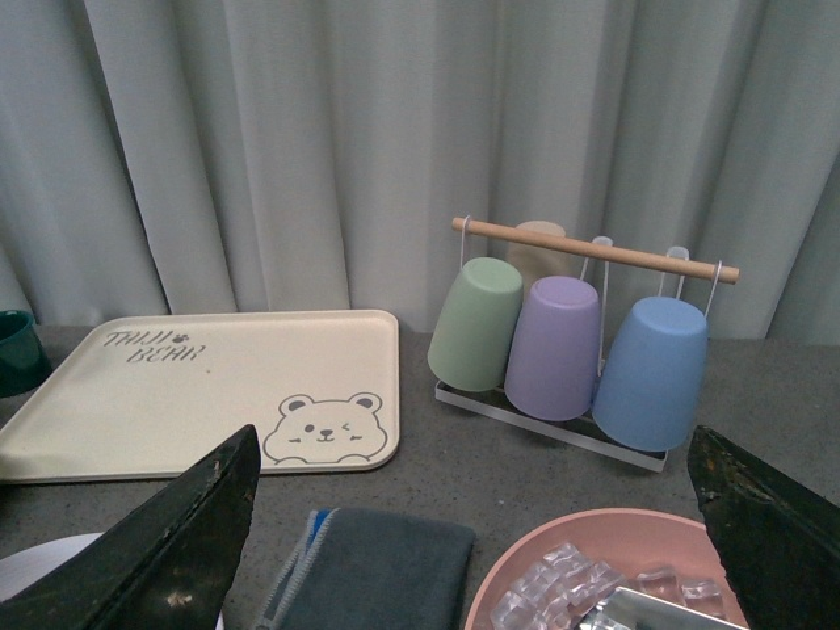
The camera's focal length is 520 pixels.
What's the remaining forward stroke to the plate @ (38, 563)? A rough figure will do. Around 15 cm forward.
Which horizontal and vertical shift centers the end effector on the plate @ (38, 563)? A rough figure will do. Jog 27 cm to the left and 25 cm down.
